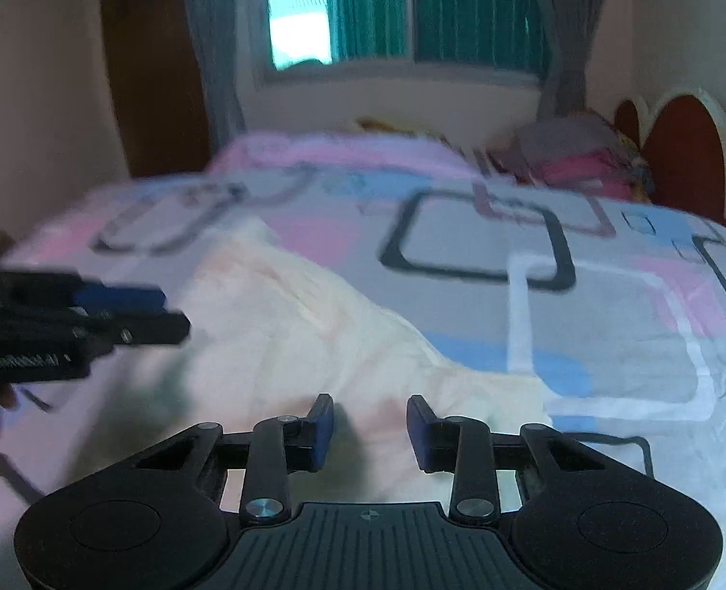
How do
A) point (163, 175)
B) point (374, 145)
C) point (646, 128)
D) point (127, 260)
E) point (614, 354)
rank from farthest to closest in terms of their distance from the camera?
1. point (163, 175)
2. point (646, 128)
3. point (374, 145)
4. point (127, 260)
5. point (614, 354)

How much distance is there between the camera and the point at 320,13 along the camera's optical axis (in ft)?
5.100

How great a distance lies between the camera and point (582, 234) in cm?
48.1

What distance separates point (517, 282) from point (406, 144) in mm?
664

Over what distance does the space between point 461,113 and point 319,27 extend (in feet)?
3.091

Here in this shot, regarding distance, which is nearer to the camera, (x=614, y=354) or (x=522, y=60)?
(x=614, y=354)

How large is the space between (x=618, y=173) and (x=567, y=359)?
1.214 meters

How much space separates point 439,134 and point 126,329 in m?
1.945

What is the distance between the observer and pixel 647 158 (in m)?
1.123

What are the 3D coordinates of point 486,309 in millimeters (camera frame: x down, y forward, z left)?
(14, 366, -131)

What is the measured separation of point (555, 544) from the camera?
4.3cm

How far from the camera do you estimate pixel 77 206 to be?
776mm

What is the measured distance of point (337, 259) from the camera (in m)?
0.456

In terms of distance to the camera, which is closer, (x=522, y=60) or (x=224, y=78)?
(x=522, y=60)

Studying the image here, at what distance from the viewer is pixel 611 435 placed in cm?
22.9

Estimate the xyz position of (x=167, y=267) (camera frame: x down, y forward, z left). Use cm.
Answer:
(-4.4, 47.8, 29.0)

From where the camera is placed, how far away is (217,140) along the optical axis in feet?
6.204

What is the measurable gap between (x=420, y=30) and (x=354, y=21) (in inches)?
14.25

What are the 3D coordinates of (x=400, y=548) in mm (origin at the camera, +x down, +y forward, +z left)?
(40, 46, -6)

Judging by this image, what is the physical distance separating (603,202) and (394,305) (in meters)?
0.523

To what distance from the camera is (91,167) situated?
1.922m

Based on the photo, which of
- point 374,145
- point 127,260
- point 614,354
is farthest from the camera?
point 374,145

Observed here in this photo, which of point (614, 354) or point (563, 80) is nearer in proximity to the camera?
point (614, 354)
